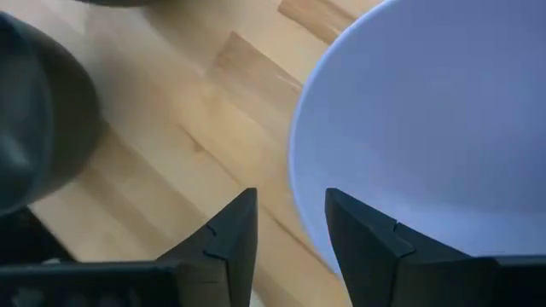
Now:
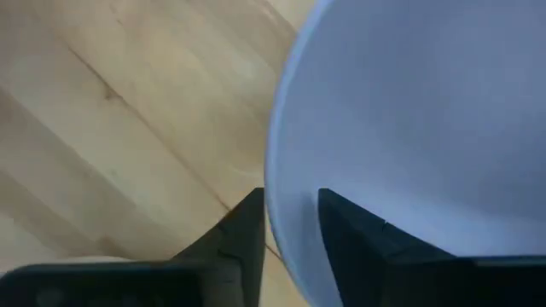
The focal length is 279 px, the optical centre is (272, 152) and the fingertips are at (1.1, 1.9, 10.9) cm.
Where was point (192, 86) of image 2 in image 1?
[252, 140]
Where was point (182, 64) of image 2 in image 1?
[245, 126]
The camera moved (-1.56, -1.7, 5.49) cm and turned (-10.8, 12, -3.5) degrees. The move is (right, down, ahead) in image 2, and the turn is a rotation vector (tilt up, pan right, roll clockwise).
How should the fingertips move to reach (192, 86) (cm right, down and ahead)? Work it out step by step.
In image 1: (252, 140)
Lens distortion: small
Without the rotation = (252, 140) rotated by (10.8, -12, 3.5) degrees = (192, 81)
Parallax in y = 81 − 86 = -5 px, too small to triangulate
Estimated depth ≈ 14.3 cm
Right of the camera = (x − centre x) × depth ÷ focal length = (192 − 272) × 14.3 ÷ 279 = -4.1 cm
Down from the camera = (y − centre y) × depth ÷ focal length = (86 − 152) × 14.3 ÷ 279 = -3.4 cm
From the fingertips = (right, down, depth) − fingertips = (-4.1, -3.4, 14.3) − (1.1, 1.9, 10.9) = (-5.2, -5.3, 3.4) cm
Between the fingers? no
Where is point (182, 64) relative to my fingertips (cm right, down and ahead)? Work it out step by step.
In image 1: (245, 126)
Lens distortion: small
Without the rotation = (245, 126) rotated by (10.8, -12, 3.5) degrees = (185, 65)
Parallax in x = 185 − 182 = 3 px, too small to triangulate
Estimated depth ≈ 14.1 cm
Right of the camera = (x − centre x) × depth ÷ focal length = (182 − 272) × 14.1 ÷ 279 = -4.5 cm
Down from the camera = (y − centre y) × depth ÷ focal length = (64 − 152) × 14.1 ÷ 279 = -4.4 cm
From the fingertips = (right, down, depth) − fingertips = (-4.5, -4.4, 14.1) − (1.1, 1.9, 10.9) = (-5.6, -6.3, 3.2) cm
Between the fingers? no
